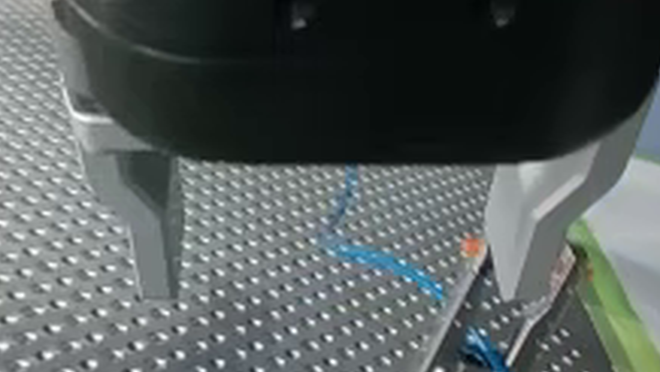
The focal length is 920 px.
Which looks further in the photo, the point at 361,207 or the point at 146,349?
the point at 361,207

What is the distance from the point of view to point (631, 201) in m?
0.838

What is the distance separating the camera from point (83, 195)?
21.04 inches

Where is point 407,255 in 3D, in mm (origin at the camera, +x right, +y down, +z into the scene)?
(50, 45, 599)

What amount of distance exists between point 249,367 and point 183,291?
0.063 m

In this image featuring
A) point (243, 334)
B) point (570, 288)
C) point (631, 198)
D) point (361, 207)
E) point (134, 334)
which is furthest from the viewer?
point (631, 198)

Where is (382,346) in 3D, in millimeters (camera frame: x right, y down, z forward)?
(29, 87, 495)

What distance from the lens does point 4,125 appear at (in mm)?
578

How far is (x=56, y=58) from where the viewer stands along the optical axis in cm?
69.3

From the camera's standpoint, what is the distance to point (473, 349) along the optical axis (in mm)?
286

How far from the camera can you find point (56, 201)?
1.697ft

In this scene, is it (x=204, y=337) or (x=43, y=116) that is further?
(x=43, y=116)

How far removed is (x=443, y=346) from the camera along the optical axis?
0.896 feet

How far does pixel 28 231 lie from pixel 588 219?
0.462m

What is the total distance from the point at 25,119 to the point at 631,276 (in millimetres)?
443

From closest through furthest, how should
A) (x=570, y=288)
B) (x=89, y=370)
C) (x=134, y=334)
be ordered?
(x=570, y=288) < (x=89, y=370) < (x=134, y=334)

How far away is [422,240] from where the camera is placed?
2.050 ft

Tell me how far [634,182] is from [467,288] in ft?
2.207

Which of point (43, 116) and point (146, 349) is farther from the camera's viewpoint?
point (43, 116)

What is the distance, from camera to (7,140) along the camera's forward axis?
560 mm

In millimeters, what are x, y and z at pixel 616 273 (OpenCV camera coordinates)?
(207, 64, 681)

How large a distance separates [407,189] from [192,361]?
0.299m

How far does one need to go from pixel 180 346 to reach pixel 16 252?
101 millimetres
